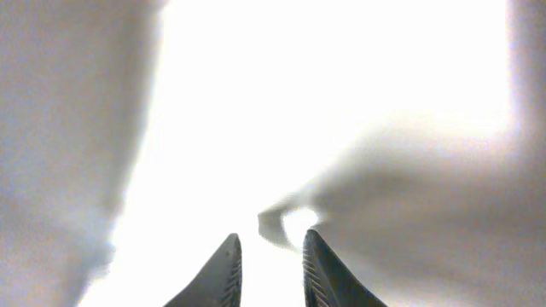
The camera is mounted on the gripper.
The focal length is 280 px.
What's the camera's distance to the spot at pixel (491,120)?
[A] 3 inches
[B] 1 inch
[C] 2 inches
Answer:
A
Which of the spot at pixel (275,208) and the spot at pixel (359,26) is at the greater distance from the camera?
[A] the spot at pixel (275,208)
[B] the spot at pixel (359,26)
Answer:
A
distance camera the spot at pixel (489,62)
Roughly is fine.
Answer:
3 inches.
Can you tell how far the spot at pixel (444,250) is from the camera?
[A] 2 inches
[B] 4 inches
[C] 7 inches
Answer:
B
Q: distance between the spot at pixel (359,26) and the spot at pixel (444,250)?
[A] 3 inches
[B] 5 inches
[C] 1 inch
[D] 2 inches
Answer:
A
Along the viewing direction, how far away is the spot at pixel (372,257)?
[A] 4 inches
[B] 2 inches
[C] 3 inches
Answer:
A
